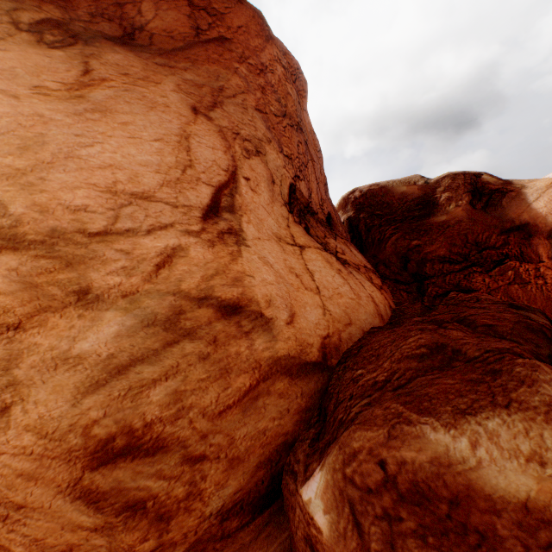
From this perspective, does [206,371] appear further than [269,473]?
No

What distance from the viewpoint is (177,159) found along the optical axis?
6.46 m

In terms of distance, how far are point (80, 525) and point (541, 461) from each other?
6601 mm

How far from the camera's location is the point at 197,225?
6055mm

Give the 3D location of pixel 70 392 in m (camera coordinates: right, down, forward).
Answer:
(-3.24, 1.84, 4.35)

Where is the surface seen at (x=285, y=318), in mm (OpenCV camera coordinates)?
(197, 930, 6012)

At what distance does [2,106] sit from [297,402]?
814cm

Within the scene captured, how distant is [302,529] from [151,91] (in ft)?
32.8

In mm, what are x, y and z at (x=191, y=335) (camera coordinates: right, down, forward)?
(-1614, 1150, 5297)

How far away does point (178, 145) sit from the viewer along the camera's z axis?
6.61 metres

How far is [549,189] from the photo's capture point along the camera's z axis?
15359 mm

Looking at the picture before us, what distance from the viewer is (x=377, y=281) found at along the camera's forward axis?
31.1 ft

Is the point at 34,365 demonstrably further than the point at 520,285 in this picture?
No

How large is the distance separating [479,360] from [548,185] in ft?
59.4

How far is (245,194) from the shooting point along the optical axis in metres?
7.36

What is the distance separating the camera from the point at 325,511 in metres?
4.09

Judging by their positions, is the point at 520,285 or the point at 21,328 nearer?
the point at 21,328

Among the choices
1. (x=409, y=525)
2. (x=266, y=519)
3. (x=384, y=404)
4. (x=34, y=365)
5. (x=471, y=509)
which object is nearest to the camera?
(x=471, y=509)

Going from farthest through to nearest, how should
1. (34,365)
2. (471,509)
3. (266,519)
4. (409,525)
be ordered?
(266,519) > (34,365) > (409,525) > (471,509)

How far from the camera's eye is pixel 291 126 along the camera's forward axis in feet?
34.9

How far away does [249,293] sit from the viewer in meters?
5.75

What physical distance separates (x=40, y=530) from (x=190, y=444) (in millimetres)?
2651

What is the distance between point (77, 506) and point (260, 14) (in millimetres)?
16809
